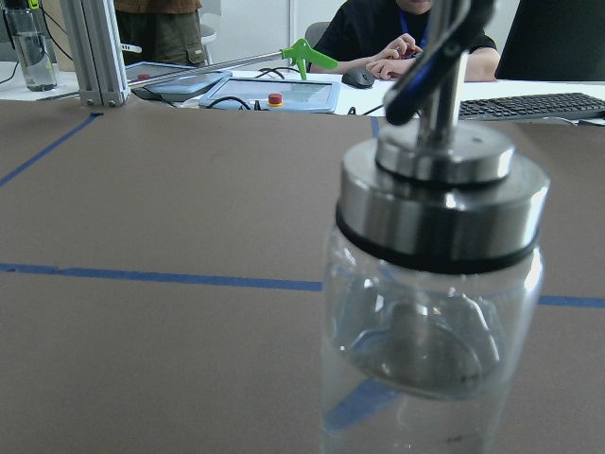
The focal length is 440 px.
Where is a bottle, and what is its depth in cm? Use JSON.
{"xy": [22, 13], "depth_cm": 99.6}
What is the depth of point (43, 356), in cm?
26.4
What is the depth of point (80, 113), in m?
0.63
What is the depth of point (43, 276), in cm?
32.6
